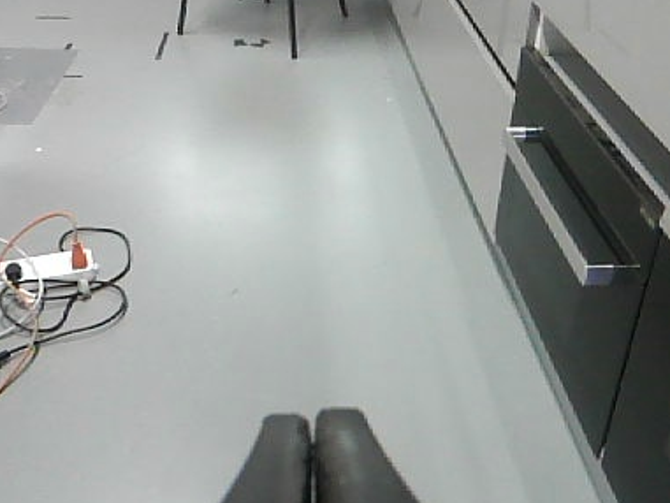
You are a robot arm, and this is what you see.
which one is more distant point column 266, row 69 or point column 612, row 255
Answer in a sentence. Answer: Point column 266, row 69 is the more distant one.
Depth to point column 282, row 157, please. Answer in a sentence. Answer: It's about 2.27 m away.
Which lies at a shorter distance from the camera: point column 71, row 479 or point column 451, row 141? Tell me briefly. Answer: Closer: point column 71, row 479
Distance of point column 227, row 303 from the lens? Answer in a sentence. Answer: Its depth is about 1.71 m.
